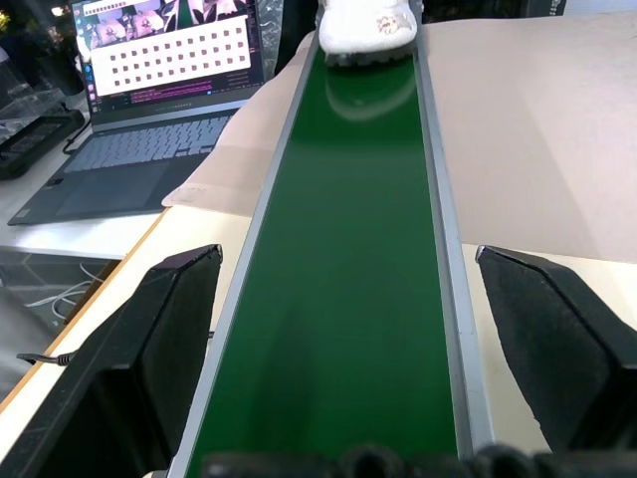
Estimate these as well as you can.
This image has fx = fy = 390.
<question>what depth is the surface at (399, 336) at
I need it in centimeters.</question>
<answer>11.8 cm</answer>
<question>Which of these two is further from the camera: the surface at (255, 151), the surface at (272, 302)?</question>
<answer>the surface at (255, 151)</answer>
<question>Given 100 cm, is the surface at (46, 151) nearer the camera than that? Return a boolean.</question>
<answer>true</answer>
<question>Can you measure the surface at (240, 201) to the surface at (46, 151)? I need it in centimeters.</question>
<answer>44.7 cm</answer>
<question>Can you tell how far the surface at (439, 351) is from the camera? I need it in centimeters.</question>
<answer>11.6 cm</answer>
